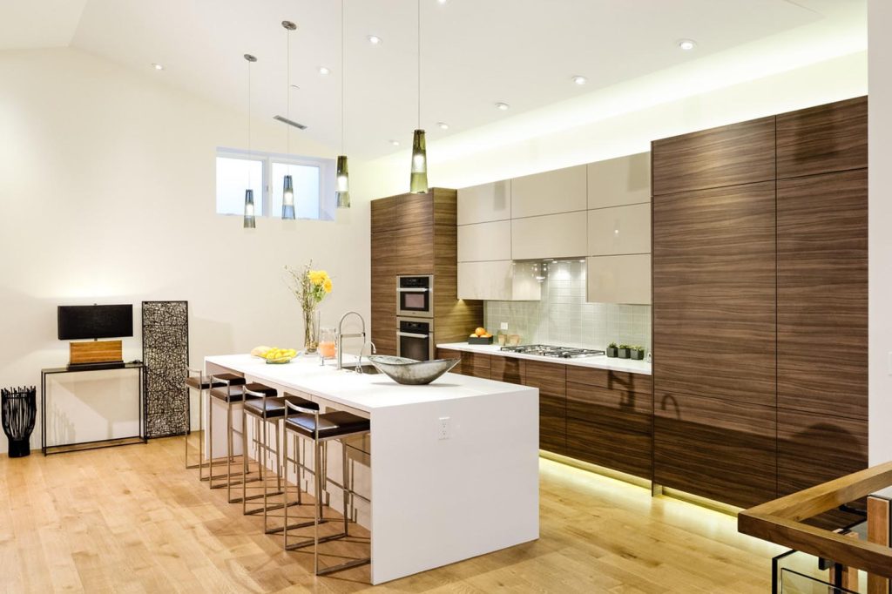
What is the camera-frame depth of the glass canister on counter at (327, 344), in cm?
477.0
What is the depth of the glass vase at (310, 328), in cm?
493.0
